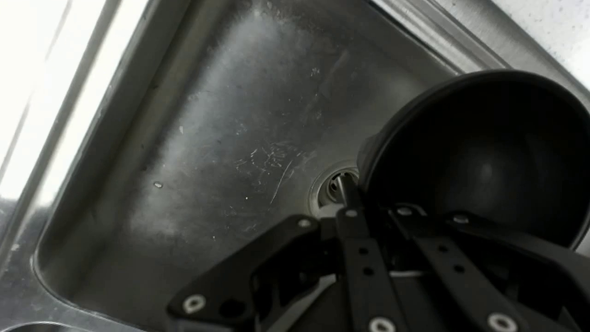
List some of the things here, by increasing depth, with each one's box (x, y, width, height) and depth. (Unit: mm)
- stainless steel sink: [0, 0, 510, 331]; 386 mm
- metal sink drain: [308, 160, 51, 57]; 445 mm

